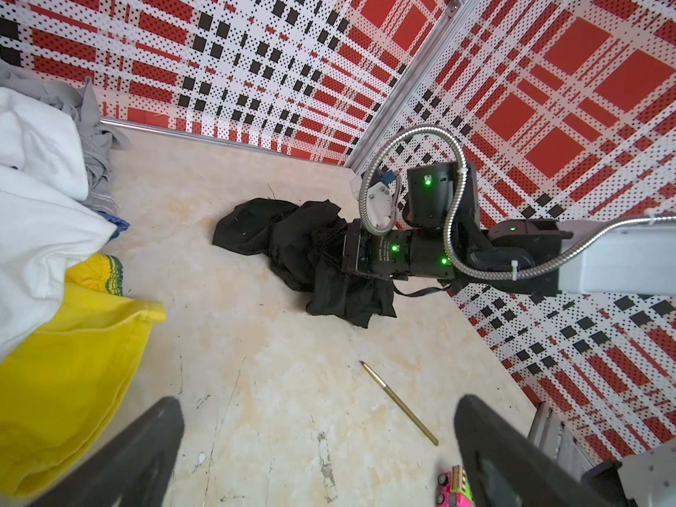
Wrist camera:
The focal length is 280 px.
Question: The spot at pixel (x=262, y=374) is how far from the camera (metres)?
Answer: Maybe 0.318 m.

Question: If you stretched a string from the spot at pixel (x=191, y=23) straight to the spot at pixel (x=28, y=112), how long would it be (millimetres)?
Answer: Approximately 302 mm.

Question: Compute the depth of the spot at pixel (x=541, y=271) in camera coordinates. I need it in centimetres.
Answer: The spot at pixel (x=541, y=271) sits about 26.9 cm away.

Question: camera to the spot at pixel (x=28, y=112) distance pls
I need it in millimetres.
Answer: The spot at pixel (x=28, y=112) sits about 235 mm away.

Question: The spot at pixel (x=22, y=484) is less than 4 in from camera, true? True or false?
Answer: False

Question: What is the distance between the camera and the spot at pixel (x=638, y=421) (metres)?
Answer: About 0.560 m from the camera.

